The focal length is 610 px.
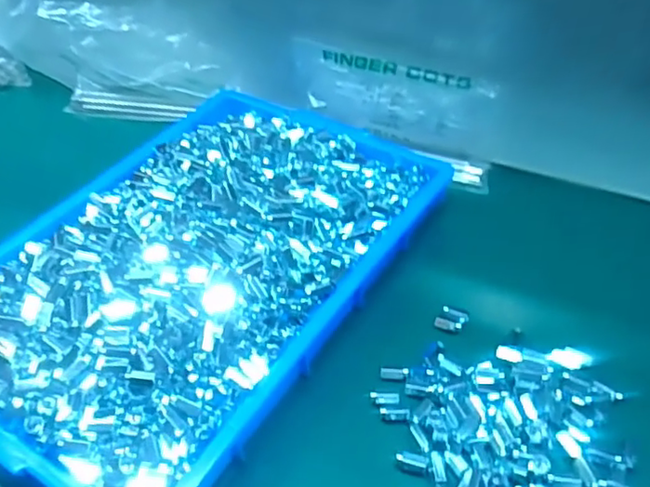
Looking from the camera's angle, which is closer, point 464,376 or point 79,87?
point 464,376

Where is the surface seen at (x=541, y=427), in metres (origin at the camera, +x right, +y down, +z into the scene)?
(0.150, 0.127, 0.423)

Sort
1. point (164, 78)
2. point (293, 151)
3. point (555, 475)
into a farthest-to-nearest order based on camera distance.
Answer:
point (164, 78) > point (293, 151) > point (555, 475)

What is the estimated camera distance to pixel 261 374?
16.78 inches

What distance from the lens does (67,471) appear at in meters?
0.381

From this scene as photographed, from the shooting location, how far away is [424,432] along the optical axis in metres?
0.426

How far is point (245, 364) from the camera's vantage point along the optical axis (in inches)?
16.94

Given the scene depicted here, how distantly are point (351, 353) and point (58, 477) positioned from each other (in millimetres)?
220

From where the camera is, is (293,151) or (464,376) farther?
(293,151)

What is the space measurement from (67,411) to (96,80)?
0.470 meters

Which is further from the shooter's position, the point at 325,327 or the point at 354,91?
the point at 354,91

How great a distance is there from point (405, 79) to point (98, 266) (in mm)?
340

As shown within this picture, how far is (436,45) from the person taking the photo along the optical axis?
25.38 inches

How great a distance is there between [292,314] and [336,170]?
0.168 metres

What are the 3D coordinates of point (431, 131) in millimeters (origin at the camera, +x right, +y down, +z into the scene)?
(108, -113, 617)

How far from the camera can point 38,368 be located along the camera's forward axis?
424 millimetres

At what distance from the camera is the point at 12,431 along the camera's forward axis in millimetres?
399

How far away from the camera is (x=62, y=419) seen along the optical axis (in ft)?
1.294

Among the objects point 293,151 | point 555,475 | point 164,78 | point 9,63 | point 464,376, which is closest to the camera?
point 555,475

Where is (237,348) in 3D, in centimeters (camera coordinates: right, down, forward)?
(-6.2, 7.5, 43.5)

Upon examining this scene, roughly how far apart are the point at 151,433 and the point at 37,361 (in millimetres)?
102

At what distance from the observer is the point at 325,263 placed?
1.609 feet

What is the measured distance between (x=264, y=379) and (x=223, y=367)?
0.029 meters
